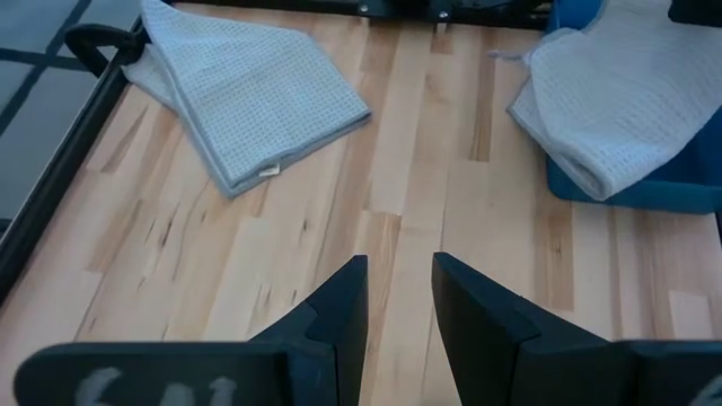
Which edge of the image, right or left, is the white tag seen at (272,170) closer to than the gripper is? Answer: left
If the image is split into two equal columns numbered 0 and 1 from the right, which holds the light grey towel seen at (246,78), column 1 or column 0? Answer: column 1
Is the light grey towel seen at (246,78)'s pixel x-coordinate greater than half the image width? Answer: no
